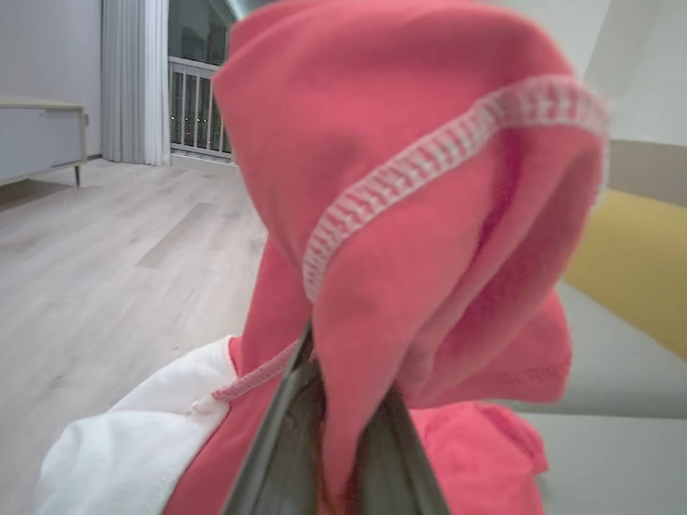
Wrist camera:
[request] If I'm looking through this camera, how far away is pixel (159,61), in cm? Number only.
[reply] 326.7
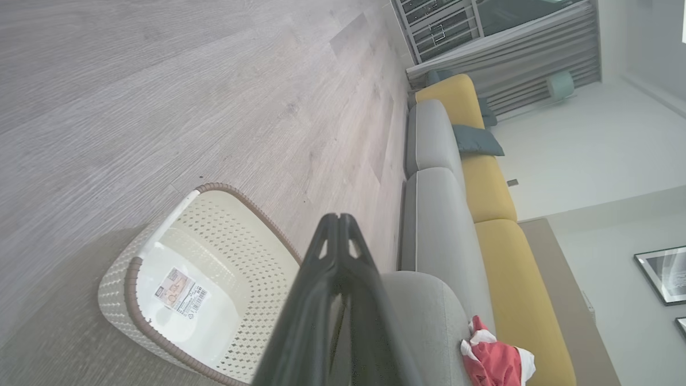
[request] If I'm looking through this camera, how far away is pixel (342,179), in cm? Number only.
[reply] 119.2
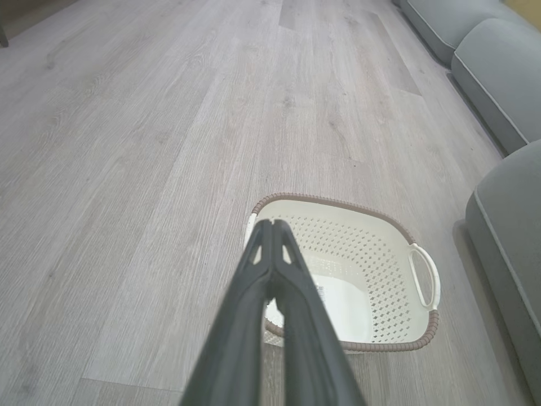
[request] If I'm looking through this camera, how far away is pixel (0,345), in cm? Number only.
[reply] 40.2
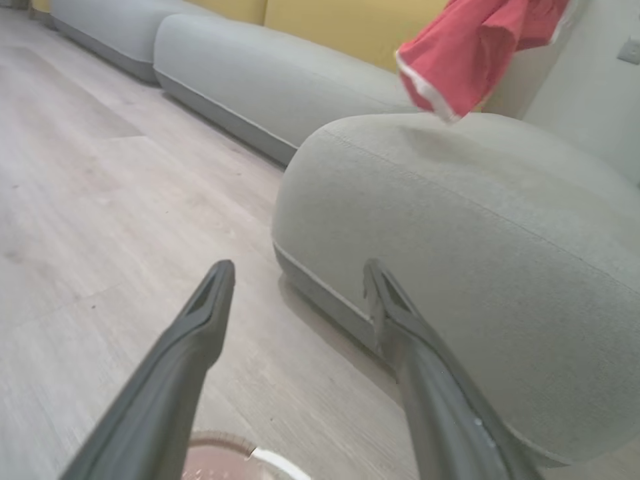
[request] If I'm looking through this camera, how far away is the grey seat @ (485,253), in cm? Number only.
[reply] 39.2
